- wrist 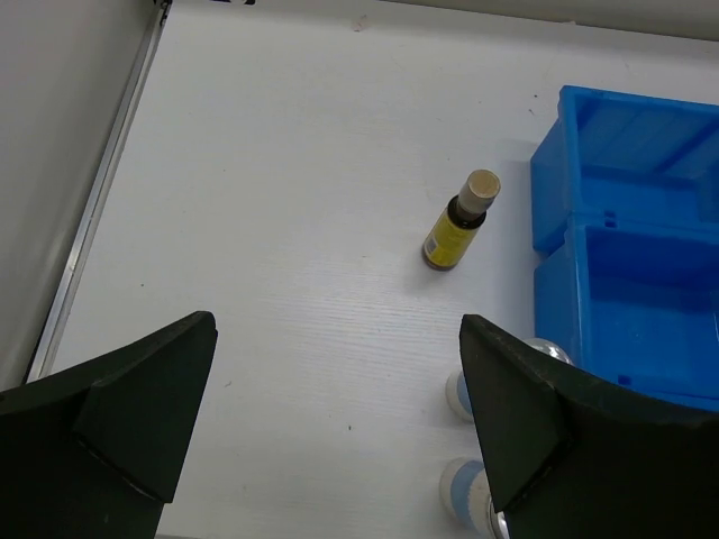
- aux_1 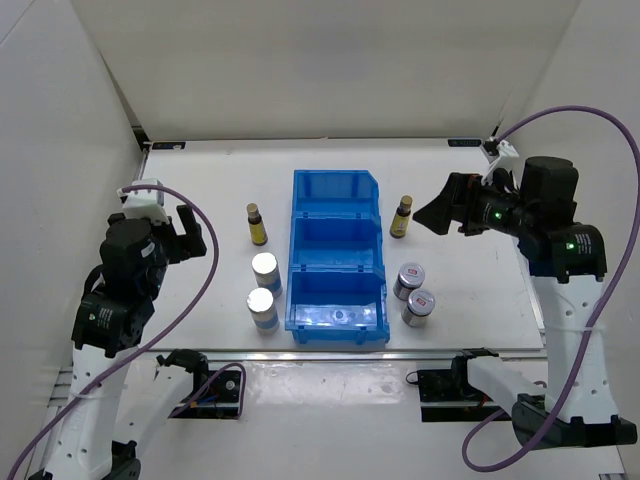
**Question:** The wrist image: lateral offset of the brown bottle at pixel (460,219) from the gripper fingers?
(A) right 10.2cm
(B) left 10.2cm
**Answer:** A

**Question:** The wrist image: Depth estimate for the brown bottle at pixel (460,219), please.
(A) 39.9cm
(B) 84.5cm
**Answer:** A

